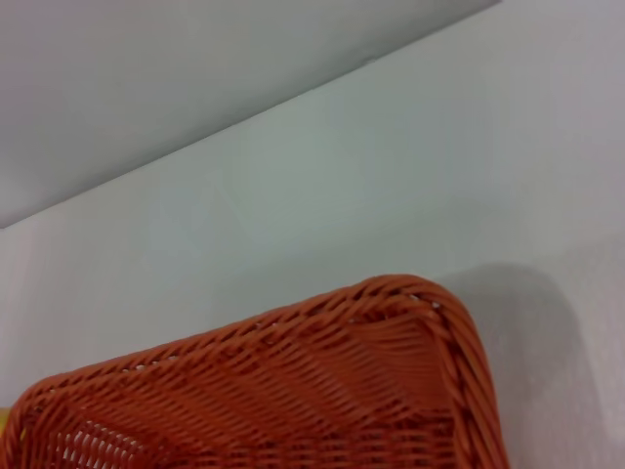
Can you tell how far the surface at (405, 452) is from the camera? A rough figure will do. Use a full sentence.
The surface at (405, 452) has a depth from the camera of 11 inches.
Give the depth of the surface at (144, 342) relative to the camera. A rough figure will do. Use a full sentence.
As far as I can tell, the surface at (144, 342) is 18 inches from the camera.
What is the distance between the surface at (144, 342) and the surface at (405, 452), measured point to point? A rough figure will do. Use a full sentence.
The distance from the surface at (144, 342) to the surface at (405, 452) is 10 inches.
